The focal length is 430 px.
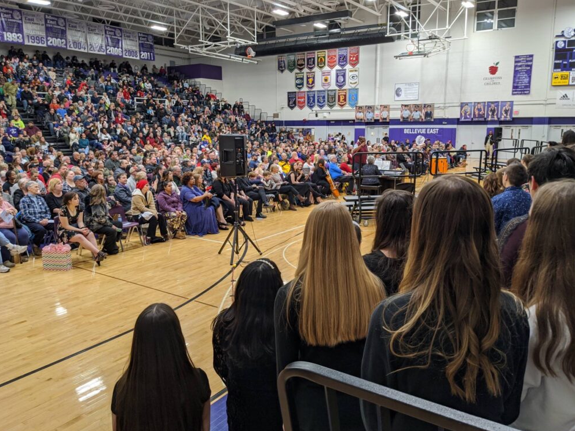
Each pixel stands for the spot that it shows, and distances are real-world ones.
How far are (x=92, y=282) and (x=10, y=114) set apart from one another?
11801 millimetres

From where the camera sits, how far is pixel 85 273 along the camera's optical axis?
586cm

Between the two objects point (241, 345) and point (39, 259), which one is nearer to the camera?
point (241, 345)

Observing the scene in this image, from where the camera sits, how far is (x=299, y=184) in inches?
434

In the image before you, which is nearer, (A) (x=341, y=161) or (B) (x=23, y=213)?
(B) (x=23, y=213)

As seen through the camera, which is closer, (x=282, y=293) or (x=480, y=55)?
(x=282, y=293)

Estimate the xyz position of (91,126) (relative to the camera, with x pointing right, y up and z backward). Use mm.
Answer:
(-6622, 2998, -14646)

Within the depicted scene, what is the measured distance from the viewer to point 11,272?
230 inches

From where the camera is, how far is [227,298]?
493cm

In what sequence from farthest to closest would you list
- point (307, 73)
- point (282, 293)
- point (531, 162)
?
point (307, 73) > point (531, 162) > point (282, 293)

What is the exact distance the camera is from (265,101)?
26.3 metres

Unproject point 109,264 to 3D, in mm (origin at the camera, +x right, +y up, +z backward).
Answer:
(-2586, -707, -6309)

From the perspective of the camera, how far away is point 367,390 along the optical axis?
2.77 feet

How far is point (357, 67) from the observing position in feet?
73.7

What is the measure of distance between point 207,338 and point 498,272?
10.6 ft

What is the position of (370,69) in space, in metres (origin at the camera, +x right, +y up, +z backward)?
(4.22, 7.44, -22.14)

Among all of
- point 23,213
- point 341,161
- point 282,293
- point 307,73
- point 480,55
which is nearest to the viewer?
point 282,293

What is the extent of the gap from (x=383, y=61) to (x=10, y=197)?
18.9m

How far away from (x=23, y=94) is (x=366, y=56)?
15.5 m

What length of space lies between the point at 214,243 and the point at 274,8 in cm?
1405

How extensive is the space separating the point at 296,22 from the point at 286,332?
1794 centimetres

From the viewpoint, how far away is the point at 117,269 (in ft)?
19.8

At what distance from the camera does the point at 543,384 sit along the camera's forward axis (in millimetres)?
1180
